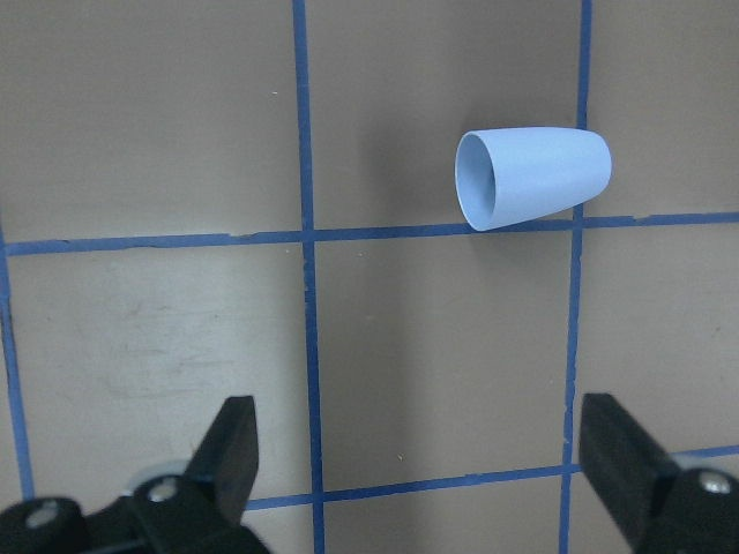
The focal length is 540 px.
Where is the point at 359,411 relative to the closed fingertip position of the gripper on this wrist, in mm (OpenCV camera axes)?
(-29, 82, 320)

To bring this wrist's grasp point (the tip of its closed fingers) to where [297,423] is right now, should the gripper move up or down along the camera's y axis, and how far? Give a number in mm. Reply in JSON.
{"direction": "down", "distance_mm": 91}

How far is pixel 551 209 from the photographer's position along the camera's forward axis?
1.368 ft

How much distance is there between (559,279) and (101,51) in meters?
0.419

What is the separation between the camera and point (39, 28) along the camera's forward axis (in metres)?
0.398

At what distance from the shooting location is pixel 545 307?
490 mm

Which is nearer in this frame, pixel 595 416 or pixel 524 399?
pixel 595 416

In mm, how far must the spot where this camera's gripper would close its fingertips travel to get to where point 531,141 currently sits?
298

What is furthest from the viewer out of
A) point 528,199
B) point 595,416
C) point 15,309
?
point 15,309

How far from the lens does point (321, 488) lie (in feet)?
1.593

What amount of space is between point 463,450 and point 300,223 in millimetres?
256

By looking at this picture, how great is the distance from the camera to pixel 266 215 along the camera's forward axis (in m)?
0.441

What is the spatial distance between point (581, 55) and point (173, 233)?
14.61 inches

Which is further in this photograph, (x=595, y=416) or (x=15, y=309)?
(x=15, y=309)

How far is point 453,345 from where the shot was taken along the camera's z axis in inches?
19.01

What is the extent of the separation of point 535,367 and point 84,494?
0.407 m

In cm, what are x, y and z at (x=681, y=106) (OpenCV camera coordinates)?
(26.9, -15.0, 47.9)

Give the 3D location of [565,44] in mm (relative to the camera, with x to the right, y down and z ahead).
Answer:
(157, -195, 455)

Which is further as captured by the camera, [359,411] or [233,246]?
[359,411]

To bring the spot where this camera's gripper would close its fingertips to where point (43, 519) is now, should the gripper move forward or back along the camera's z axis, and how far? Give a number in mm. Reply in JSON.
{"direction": "back", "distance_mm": 68}

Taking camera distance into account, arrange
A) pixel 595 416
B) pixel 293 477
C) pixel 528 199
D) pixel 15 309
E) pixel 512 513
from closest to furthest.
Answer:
pixel 595 416 → pixel 528 199 → pixel 15 309 → pixel 293 477 → pixel 512 513

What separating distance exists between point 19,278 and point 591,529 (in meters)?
0.564

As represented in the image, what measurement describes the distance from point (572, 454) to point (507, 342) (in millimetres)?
133

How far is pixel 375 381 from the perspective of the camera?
47.7 centimetres

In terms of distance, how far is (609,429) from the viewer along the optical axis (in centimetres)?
12.6

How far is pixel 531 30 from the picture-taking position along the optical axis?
1.475 ft

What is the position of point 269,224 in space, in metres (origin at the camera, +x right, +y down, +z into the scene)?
(-0.090, -0.041, 0.443)
